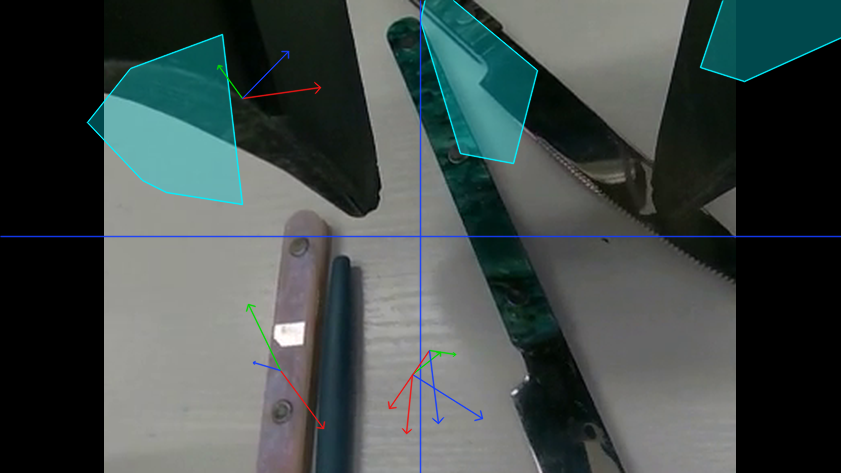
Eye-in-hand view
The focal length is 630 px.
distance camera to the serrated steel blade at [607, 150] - 0.17 m
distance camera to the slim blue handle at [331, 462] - 0.15 m
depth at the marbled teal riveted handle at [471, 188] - 0.17 m
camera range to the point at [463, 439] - 0.15 m
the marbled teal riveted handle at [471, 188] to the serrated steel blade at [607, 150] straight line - 0.04 m
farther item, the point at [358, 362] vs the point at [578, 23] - the point at [578, 23]
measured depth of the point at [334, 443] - 0.16 m
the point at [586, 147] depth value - 0.17 m
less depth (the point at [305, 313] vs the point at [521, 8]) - the point at [305, 313]
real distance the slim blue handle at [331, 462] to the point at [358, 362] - 0.03 m
